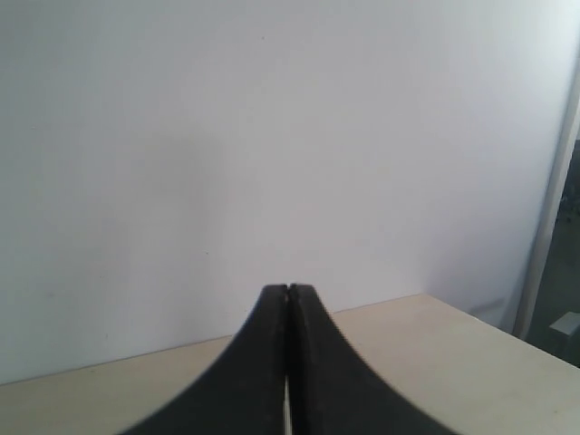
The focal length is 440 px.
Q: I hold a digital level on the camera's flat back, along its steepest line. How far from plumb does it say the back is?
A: about 14 deg
